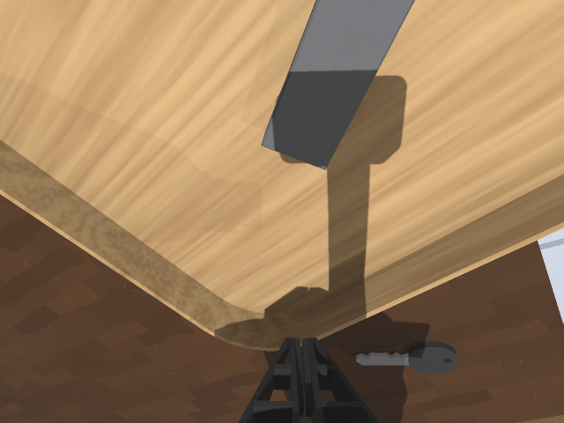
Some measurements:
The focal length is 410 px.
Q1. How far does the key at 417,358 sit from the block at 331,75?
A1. Approximately 16.2 cm

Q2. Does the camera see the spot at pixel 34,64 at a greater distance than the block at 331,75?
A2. Yes

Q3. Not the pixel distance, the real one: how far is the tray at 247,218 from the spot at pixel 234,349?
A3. Approximately 10.2 cm

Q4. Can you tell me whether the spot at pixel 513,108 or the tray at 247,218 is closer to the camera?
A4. The spot at pixel 513,108

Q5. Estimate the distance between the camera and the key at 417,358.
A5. Approximately 21.9 cm

